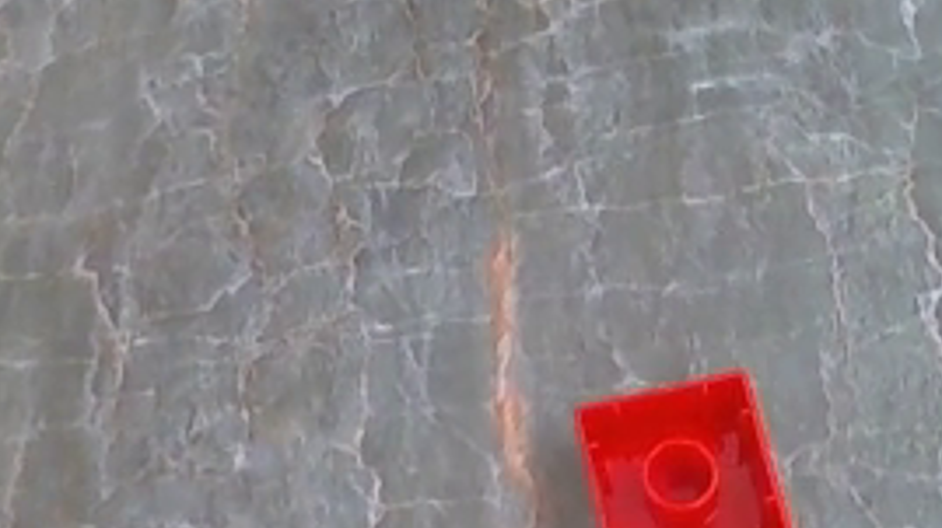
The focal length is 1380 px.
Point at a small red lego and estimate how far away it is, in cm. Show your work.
Location: (688, 494)
Edges: (597, 501), (770, 461)
Apparent size = sqrt((770 - 597)^2 + (501 - 461)^2) = 178 px
Physical size: about 3.1 cm
Distance from the camera = focal length * physical size / apparent size = 1380 * 3.1 / 178 = 24.0 cm
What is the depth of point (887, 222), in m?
0.272
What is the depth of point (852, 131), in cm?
28.0
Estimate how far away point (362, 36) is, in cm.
31.9
